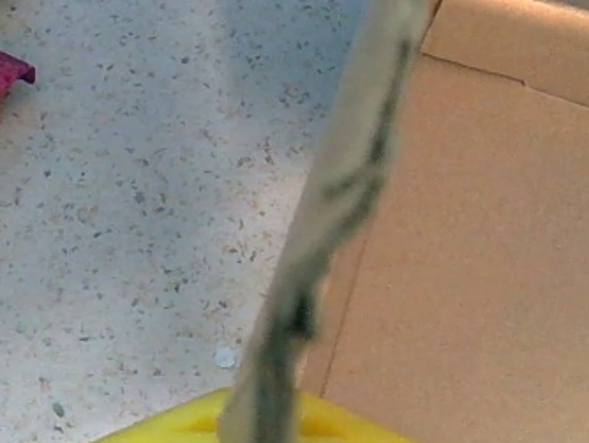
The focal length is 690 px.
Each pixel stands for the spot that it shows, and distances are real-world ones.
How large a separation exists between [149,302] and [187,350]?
0.077 ft

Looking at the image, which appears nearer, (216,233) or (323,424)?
(323,424)

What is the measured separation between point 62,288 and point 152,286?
35 mm

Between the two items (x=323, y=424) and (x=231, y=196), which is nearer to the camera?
(x=323, y=424)

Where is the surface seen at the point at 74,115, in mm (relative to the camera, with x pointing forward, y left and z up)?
(278, 91, 44)

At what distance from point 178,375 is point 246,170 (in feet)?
0.28

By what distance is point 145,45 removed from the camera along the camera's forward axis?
288 millimetres

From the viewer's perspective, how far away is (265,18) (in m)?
0.30

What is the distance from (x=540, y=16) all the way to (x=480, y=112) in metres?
0.04

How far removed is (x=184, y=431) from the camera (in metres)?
0.08

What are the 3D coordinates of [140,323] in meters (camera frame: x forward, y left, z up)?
(0.261, 0.059, -0.039)

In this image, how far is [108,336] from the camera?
0.26 metres

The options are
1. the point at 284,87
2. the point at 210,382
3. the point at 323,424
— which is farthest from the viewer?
the point at 284,87

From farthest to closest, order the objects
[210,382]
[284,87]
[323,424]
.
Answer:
[284,87], [210,382], [323,424]

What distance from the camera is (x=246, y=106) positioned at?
0.29 m

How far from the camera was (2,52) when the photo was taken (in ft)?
0.85

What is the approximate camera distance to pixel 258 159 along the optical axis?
281mm

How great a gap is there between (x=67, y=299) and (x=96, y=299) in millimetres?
11

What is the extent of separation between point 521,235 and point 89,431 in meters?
0.17

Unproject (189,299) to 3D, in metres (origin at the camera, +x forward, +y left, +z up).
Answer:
(0.265, 0.041, -0.030)

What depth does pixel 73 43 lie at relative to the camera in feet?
0.94

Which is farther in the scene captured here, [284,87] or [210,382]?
[284,87]

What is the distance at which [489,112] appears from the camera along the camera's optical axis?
0.873 feet
